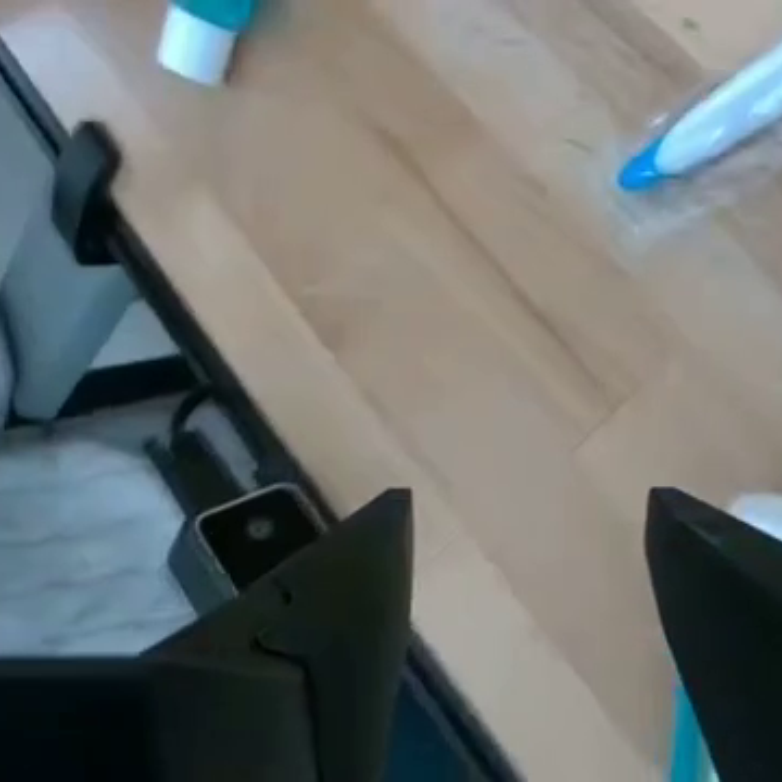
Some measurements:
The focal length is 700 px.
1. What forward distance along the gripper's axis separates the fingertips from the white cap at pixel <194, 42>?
around 0.17 m
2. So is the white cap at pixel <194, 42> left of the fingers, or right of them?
left
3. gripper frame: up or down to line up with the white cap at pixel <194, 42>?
up
